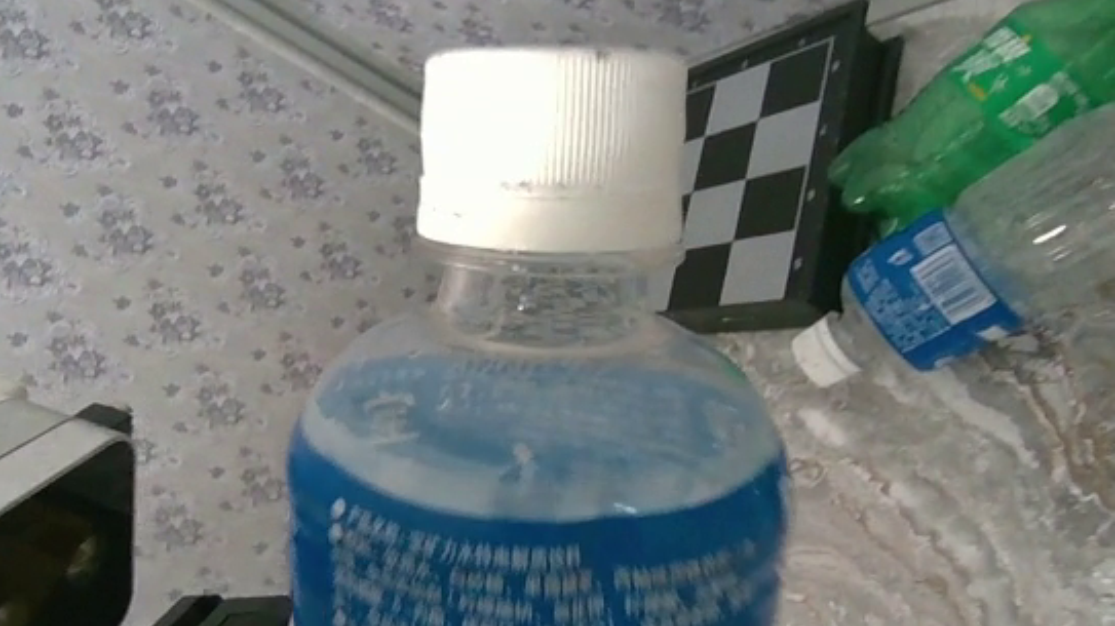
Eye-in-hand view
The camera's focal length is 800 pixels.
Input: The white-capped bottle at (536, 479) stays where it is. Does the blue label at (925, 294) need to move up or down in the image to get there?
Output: Down.
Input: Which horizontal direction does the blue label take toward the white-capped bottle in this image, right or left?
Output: Left.
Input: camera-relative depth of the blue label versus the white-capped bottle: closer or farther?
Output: Farther.
